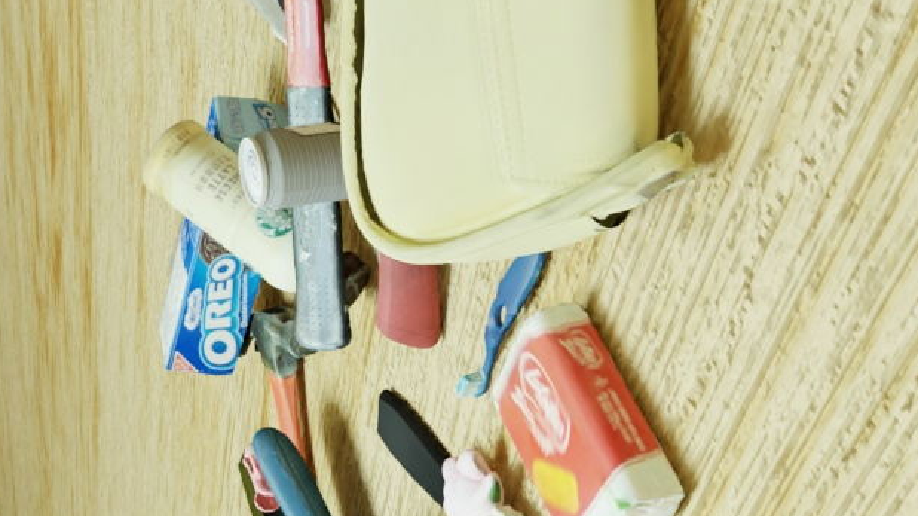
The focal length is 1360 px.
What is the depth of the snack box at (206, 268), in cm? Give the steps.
Opposite edges: (253, 98), (195, 372)
True span across the line of sight ≈ 21.1 cm
Span in pixels = sqrt((253 - 195)^2 + (372 - 98)^2) = 280 px
Distance from the camera = focal length * true span / span in pixels = 1360 * 21.1 / 280 = 102.5 cm
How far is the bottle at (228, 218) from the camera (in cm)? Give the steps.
Opposite edges: (146, 157), (295, 271)
True span across the line of sight ≈ 12.4 cm
Span in pixels = sqrt((295 - 146)^2 + (271 - 157)^2) = 188 px
Distance from the camera = focal length * true span / span in pixels = 1360 * 12.4 / 188 = 89.7 cm
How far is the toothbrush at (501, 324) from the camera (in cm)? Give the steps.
Opposite edges: (532, 254), (464, 396)
True span across the line of sight ≈ 8.5 cm
Span in pixels = sqrt((532 - 464)^2 + (396 - 254)^2) = 157 px
Distance from the camera = focal length * true span / span in pixels = 1360 * 8.5 / 157 = 73.6 cm
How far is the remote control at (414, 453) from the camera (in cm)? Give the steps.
Opposite edges: (383, 390), (441, 504)
True span across the line of sight ≈ 8.2 cm
Span in pixels = sqrt((441 - 383)^2 + (504 - 390)^2) = 128 px
Distance from the camera = focal length * true span / span in pixels = 1360 * 8.2 / 128 = 87.1 cm
